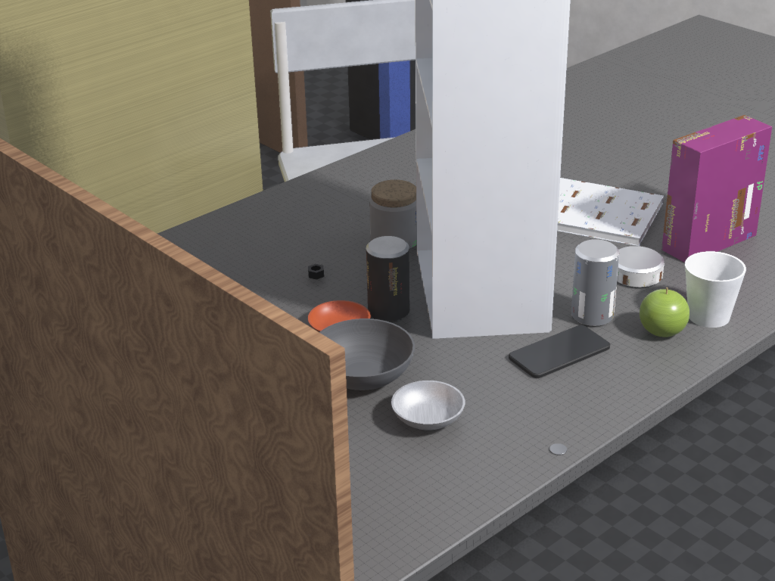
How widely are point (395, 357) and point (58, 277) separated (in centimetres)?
50.4

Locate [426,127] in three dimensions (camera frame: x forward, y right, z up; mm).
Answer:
(2112, 63, 262)

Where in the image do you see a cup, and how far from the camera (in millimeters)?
[712,287], 1973 millimeters

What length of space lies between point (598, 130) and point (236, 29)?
3.422ft

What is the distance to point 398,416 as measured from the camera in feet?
5.911

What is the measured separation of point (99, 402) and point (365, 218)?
716 mm

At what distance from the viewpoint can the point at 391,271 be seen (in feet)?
6.559

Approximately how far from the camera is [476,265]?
1.948 metres

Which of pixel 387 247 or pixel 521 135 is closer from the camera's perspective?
pixel 521 135

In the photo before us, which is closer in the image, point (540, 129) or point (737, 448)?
point (540, 129)

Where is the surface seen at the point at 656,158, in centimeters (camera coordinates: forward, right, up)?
(253.5, 51.9, 25.5)

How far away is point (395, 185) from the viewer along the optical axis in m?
2.231

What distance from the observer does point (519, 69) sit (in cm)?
179.3

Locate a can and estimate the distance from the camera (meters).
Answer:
[388,278], 2.006 meters

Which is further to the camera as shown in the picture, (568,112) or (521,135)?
(568,112)

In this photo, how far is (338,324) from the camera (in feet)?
6.423

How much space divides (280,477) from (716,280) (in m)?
0.885

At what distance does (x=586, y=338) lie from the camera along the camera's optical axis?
1988mm

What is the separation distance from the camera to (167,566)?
1.826 meters
